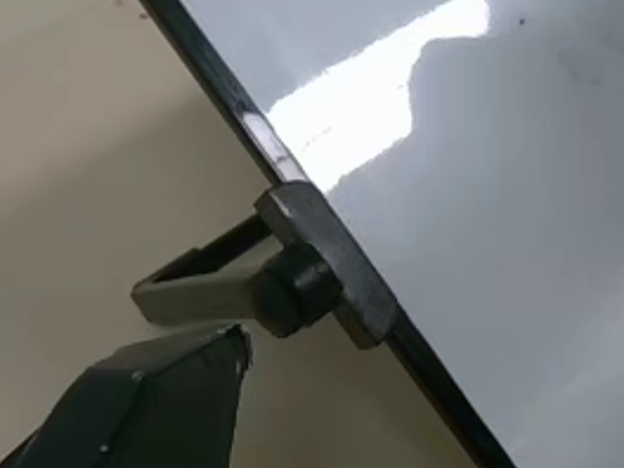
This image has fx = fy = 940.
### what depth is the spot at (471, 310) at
166mm.

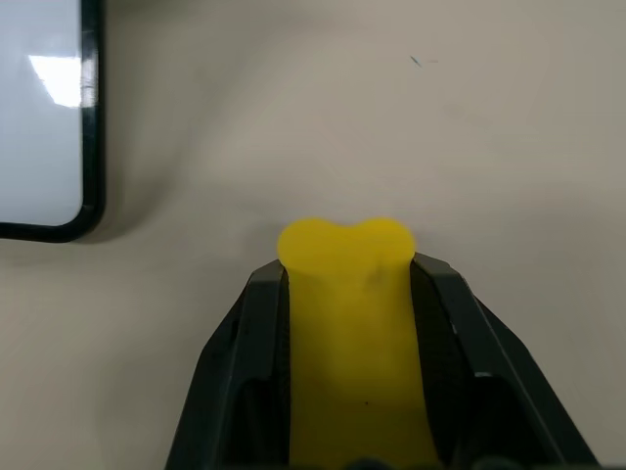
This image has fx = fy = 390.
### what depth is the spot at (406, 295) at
90mm.

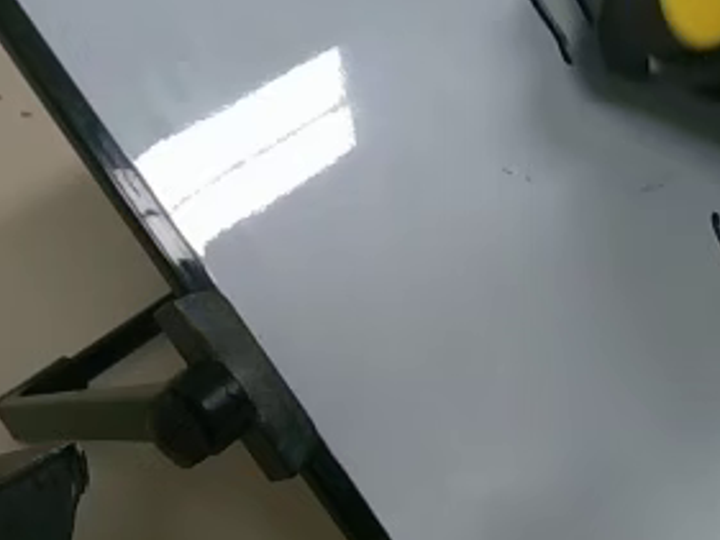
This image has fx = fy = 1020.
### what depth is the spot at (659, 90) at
201mm.

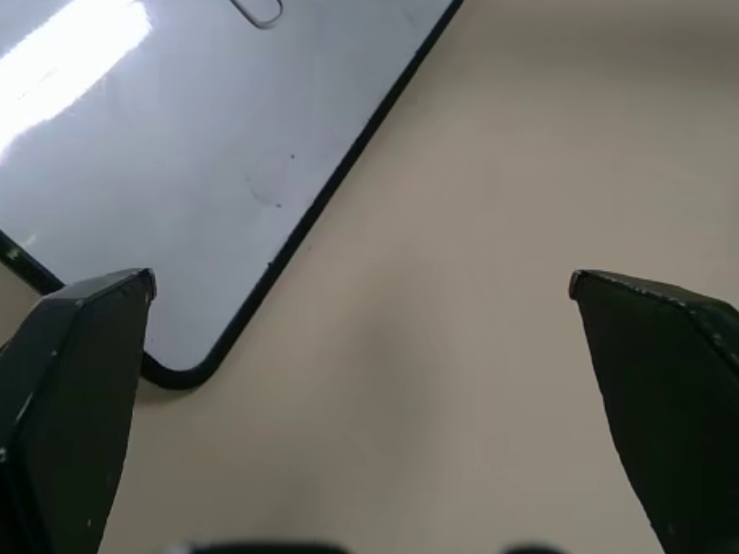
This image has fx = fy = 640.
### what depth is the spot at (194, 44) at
193mm.

